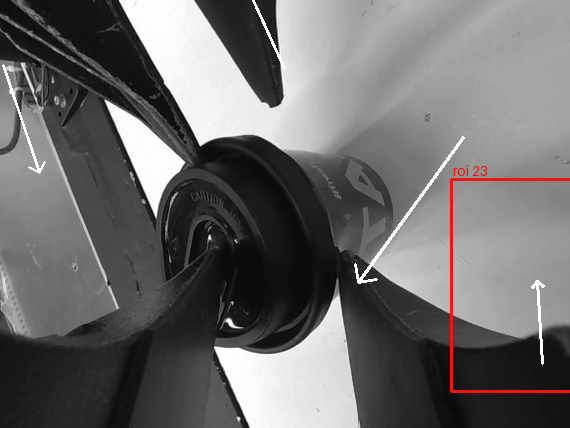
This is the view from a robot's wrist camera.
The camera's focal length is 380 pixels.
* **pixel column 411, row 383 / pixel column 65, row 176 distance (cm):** 48
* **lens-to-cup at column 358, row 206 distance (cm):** 16
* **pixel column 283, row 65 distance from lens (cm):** 24
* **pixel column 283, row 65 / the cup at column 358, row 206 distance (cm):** 12
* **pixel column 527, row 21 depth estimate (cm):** 16
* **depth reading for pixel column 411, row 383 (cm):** 6
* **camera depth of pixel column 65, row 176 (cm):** 45
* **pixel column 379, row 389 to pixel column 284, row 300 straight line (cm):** 5
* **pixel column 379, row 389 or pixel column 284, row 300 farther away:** pixel column 284, row 300
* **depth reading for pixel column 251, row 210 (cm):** 12
